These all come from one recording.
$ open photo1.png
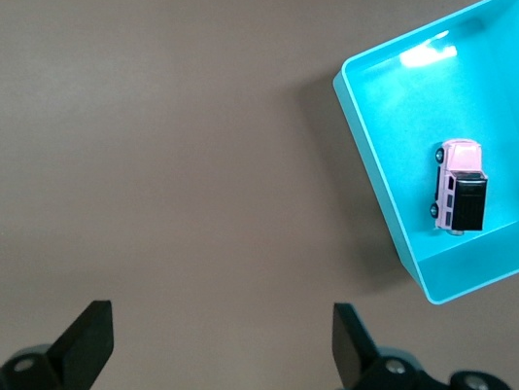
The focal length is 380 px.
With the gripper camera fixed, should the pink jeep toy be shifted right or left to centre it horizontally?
Left.
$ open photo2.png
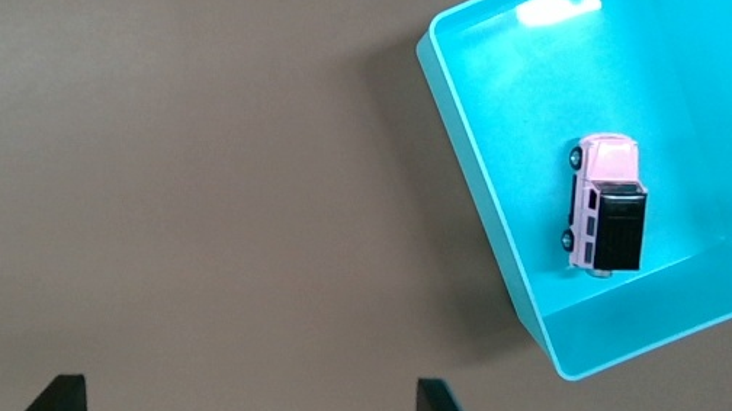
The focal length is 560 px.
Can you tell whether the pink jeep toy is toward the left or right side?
Right.
